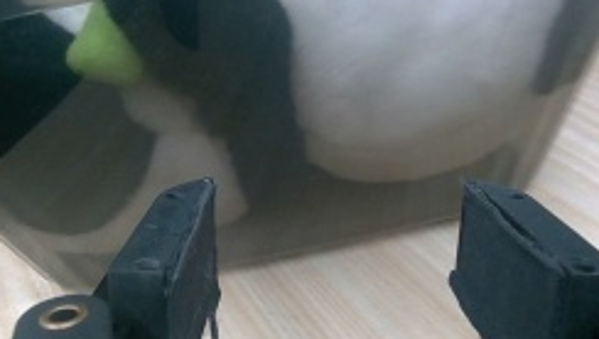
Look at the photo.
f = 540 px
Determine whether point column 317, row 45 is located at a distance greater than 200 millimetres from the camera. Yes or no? No.
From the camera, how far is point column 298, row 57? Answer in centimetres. It's about 12.6 centimetres away.
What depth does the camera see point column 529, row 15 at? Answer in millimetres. Close to 131 millimetres.
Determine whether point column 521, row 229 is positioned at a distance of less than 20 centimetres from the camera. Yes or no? Yes.
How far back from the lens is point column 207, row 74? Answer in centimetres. It's 12.4 centimetres away.
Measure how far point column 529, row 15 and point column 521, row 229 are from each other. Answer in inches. I'd say 2.8 inches.
